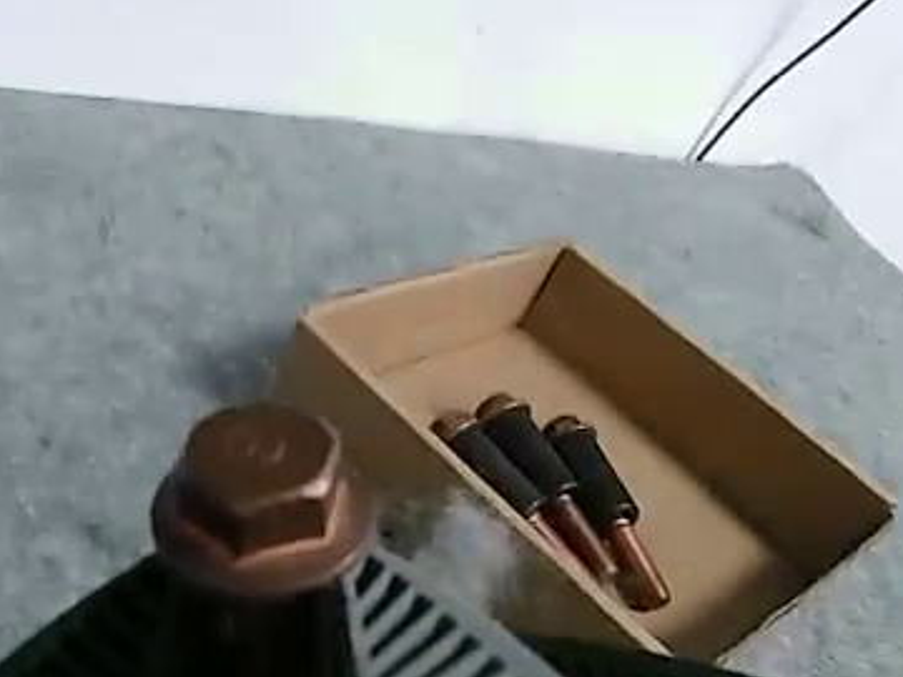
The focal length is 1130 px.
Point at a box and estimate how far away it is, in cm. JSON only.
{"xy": [422, 289], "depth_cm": 38.9}
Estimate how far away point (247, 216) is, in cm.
44.7
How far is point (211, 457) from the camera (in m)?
0.115
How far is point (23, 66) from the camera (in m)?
0.470
